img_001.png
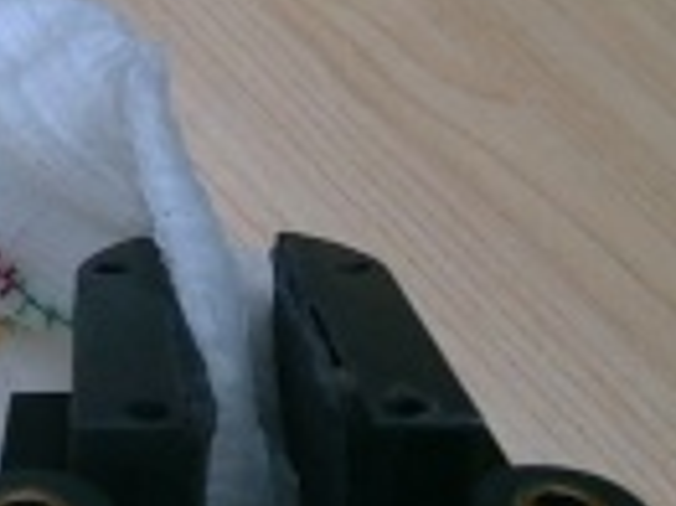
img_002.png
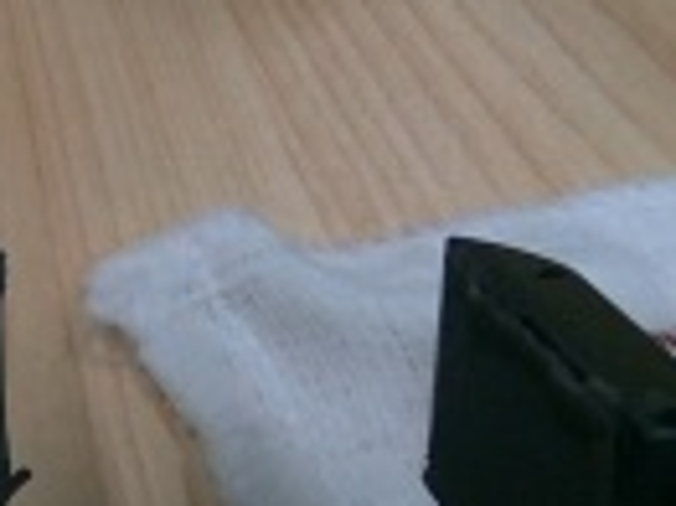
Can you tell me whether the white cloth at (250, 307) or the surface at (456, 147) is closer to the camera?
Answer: Comparing the white cloth at (250, 307) with the surface at (456, 147), the nearer to the camera is the white cloth at (250, 307).
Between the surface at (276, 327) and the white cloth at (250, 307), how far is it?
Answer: From the white cloth at (250, 307) to the surface at (276, 327) it is 4mm.
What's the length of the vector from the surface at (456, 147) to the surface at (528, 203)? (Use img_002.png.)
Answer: The distance separating the surface at (456, 147) and the surface at (528, 203) is roughly 12mm.
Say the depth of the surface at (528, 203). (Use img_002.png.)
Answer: From the lens, the surface at (528, 203) is about 158mm away.
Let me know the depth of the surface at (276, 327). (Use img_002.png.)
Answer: The depth of the surface at (276, 327) is 139mm.
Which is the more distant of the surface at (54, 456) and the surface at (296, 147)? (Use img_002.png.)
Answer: In terms of distance to the camera, between the surface at (54, 456) and the surface at (296, 147) the larger belongs to the surface at (296, 147).
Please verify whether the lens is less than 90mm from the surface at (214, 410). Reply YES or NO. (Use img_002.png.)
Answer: NO.
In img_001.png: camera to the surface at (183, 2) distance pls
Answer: In camera coordinates, the surface at (183, 2) has a depth of 202mm.
